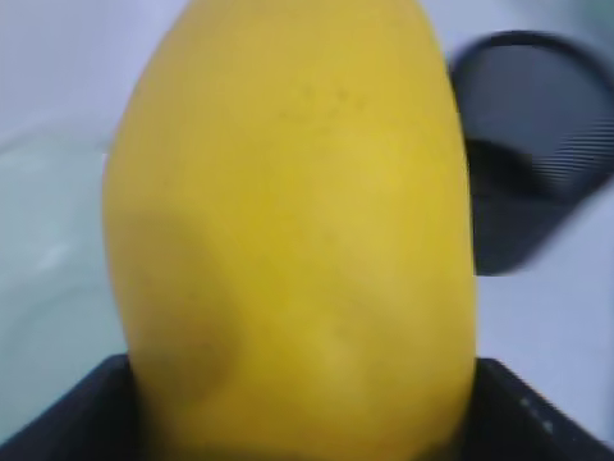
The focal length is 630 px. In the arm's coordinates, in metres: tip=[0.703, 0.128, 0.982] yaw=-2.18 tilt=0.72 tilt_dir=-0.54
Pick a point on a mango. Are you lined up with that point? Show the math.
Mango: pixel (293, 258)
Going straight down, the gripper lands at: (298, 398)
Offset right in the image ≈ 0.002 m
Offset up in the image ≈ 0.013 m
Image right, in the arm's axes = (cos(yaw), sin(yaw)) = (cos(-2.18), sin(-2.18)) = (-0.572, -0.820)
Image up, in the arm's axes = (-sin(yaw), cos(yaw)) = (0.820, -0.572)
Move = offset right × image right + offset up × image up = 0.002 × (-0.572, -0.820) + 0.013 × (0.820, -0.572) = (0.010, -0.009) m
New position = tip + move = (0.703, 0.128) + (0.010, -0.009) = (0.713, 0.119) m
Distance to move = √(0.010² + (-0.009)²) = 0.013 m
Lined up (within 0.02 m)? 0.013 < 0.02, so yes
